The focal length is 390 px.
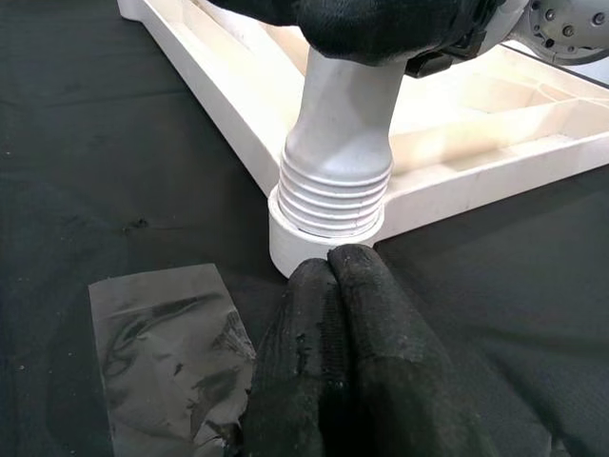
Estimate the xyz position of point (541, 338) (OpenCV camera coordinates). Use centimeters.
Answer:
(12.2, 6.0, 20.4)

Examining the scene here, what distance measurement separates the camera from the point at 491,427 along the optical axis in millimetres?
165

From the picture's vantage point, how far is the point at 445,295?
21.7 cm

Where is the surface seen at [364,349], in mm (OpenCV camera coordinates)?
(9, 20, 61)

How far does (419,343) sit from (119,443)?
0.136 m

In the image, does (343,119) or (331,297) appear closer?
(331,297)

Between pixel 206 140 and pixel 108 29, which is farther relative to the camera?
pixel 108 29

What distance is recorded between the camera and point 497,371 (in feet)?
0.608

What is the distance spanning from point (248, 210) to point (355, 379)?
0.655ft

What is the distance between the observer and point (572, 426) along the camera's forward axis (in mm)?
170

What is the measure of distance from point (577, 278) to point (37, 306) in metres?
0.302

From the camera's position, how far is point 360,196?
0.173 m

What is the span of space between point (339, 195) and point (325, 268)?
0.296 ft

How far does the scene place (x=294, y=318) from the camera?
68 millimetres

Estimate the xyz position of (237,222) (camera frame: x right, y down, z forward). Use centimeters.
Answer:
(-4.4, -0.1, 24.3)

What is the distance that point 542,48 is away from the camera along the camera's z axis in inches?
8.16

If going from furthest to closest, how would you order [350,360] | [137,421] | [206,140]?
[206,140]
[137,421]
[350,360]

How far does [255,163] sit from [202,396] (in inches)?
5.73

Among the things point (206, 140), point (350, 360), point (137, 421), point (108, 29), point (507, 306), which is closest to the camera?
point (350, 360)

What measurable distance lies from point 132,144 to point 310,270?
25.9cm

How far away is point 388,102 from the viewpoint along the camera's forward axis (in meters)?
0.154

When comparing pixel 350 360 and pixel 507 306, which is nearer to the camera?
pixel 350 360

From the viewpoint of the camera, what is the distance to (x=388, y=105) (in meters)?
0.155
